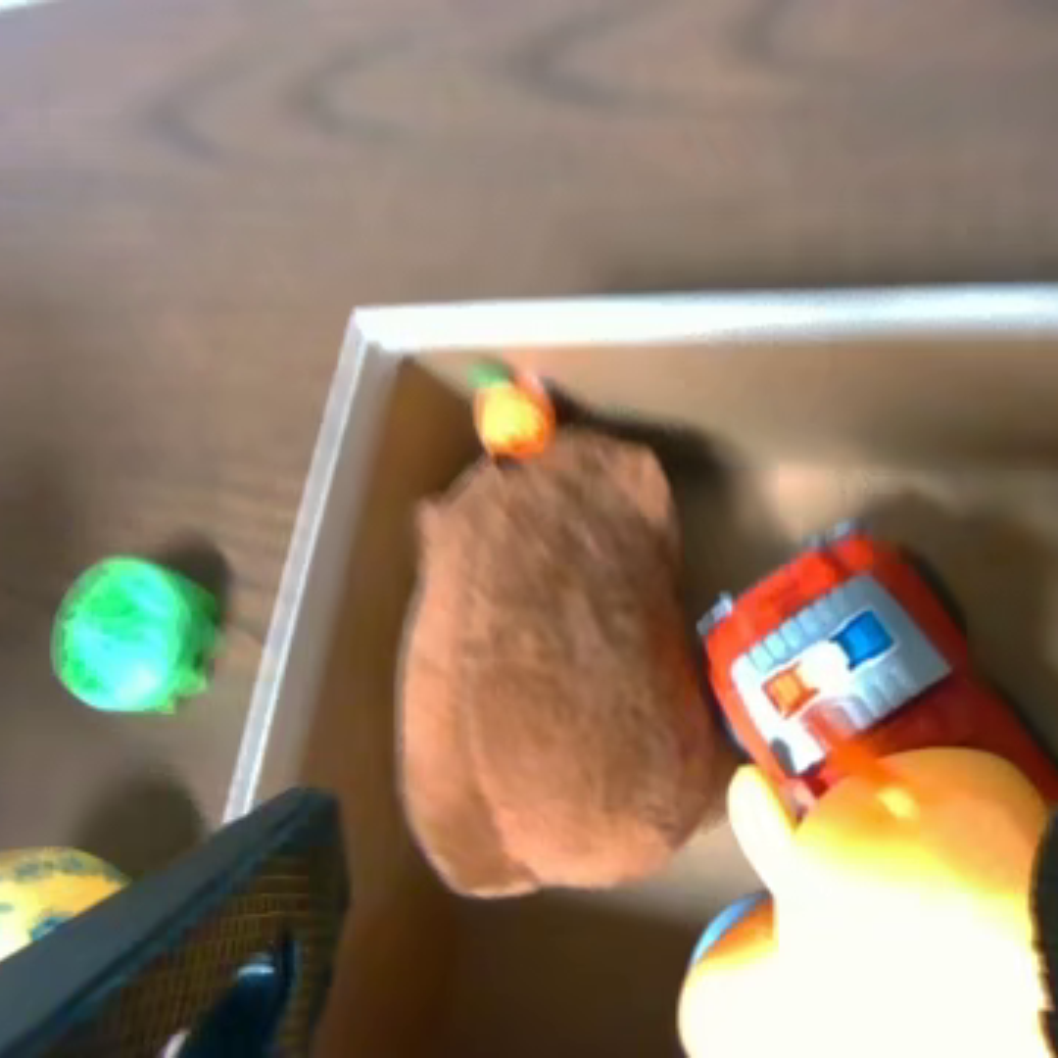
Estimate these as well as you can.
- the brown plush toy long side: 9.9 cm
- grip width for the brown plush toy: 6.7 cm
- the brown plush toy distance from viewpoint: 19.8 cm
